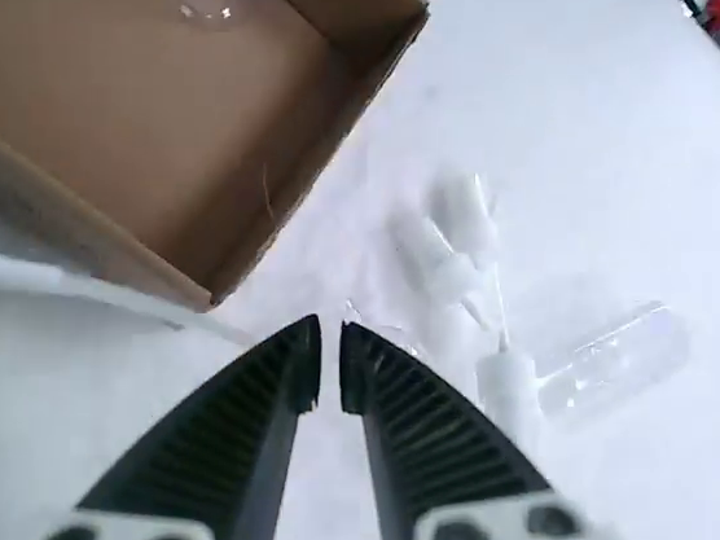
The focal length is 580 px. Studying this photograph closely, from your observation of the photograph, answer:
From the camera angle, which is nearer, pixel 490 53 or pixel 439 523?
pixel 439 523

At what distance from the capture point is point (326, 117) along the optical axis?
266 mm

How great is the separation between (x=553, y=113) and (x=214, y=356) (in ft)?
0.758

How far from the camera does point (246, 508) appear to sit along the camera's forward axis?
0.287ft

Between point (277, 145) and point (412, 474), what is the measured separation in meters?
0.187

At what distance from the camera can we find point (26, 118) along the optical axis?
214 mm

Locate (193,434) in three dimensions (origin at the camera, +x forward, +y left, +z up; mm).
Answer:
(97, 27, -27)

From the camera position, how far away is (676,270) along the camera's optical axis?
343 millimetres

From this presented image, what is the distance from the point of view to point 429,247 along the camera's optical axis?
274mm

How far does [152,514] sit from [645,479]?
28.7 cm

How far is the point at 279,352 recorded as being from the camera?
12.2 centimetres

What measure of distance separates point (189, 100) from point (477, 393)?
0.178 metres

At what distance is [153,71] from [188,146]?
0.109 ft

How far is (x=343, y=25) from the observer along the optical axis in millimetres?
265

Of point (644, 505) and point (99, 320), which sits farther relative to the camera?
point (644, 505)

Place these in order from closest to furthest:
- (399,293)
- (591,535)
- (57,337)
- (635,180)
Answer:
(591,535)
(57,337)
(399,293)
(635,180)

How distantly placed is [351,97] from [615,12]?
0.716ft

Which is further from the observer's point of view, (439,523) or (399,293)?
(399,293)

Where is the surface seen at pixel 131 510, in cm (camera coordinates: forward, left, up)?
(8.1, 3.1, -3.3)

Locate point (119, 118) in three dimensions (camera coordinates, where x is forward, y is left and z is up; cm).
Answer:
(22.7, 9.2, 5.8)

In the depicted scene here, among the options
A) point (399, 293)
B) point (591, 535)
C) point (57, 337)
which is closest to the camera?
point (591, 535)

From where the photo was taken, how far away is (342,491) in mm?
231

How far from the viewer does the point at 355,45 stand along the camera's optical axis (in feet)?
0.890
